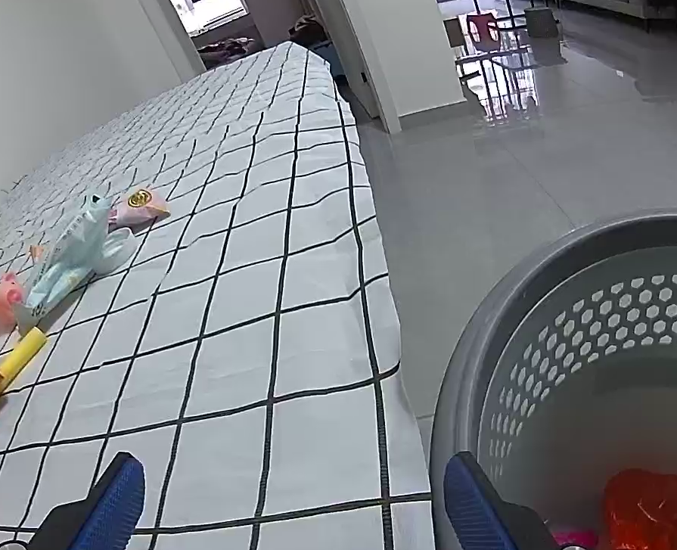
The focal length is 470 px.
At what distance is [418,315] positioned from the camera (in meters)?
1.25

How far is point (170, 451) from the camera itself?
0.16m

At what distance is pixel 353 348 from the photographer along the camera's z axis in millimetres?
169

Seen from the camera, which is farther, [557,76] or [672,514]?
[557,76]

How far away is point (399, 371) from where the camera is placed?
15.1 cm

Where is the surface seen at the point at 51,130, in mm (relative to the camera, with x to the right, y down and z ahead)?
(-925, -522, 1287)

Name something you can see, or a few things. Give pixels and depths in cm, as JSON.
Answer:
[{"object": "grey perforated basket", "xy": [669, 257], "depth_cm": 21.4}, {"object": "pink wrapper", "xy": [140, 207], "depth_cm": 33.2}]

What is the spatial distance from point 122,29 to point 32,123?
3.156ft

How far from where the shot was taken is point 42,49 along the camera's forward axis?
4.278ft

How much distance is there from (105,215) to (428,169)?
1751 mm

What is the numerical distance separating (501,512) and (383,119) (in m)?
2.43

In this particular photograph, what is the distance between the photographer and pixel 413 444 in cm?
12.9

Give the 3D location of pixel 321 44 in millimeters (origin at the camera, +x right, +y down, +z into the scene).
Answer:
(-100, -1911, 3501)

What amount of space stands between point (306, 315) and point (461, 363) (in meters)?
0.07

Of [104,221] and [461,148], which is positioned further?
[461,148]

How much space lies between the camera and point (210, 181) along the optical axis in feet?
1.20

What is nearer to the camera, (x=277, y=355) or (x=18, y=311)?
(x=277, y=355)

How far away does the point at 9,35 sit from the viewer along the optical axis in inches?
43.77
